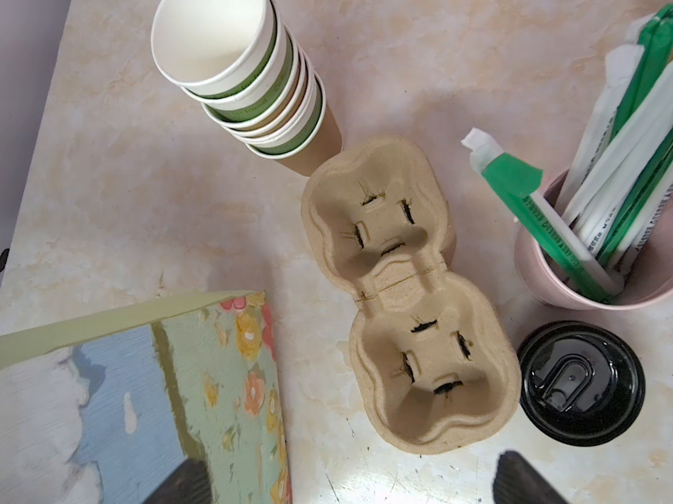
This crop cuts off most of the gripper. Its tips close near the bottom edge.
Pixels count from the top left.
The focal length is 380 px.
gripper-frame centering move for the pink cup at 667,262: right by 217 millimetres, down by 32 millimetres
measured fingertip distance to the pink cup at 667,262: 274 millimetres
